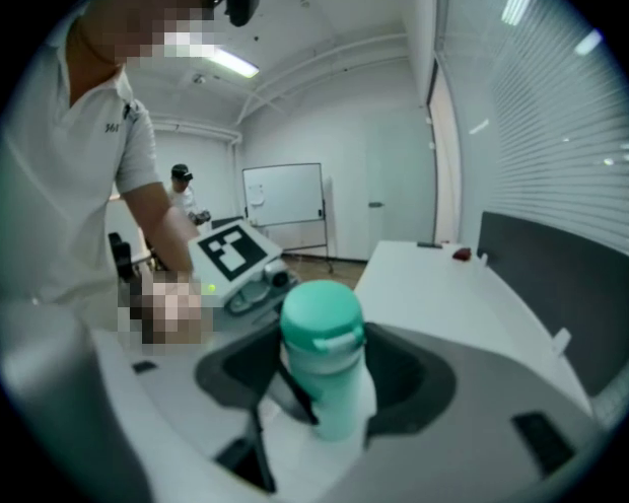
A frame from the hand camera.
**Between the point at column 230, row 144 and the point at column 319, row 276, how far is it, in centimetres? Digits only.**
375.0

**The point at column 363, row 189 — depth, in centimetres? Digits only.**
224.4

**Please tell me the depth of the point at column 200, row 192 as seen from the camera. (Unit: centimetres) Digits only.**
274.4

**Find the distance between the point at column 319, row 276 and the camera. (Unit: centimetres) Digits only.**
239.8

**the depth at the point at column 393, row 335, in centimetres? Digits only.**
6.9

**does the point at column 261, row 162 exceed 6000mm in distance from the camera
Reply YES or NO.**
NO

